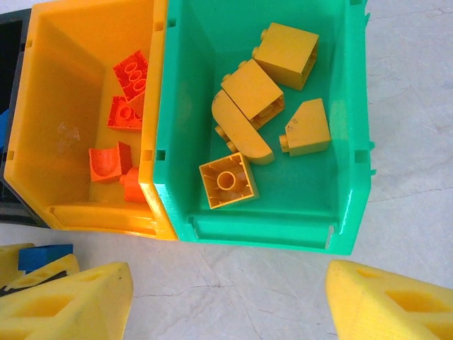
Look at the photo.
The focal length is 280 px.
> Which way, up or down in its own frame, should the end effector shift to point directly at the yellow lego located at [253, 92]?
up
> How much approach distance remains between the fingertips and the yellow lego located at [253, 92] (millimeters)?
143 millimeters
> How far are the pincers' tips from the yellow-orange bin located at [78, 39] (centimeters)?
24.4 centimeters
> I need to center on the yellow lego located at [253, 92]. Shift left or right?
right
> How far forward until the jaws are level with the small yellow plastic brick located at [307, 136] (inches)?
4.6 inches
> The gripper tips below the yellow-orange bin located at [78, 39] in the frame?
yes
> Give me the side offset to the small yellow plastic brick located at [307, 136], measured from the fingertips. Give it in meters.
0.057 meters to the right
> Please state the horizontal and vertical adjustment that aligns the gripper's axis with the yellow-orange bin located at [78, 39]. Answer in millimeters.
128 millimeters to the left, then 69 millimeters up
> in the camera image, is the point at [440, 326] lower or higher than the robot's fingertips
lower
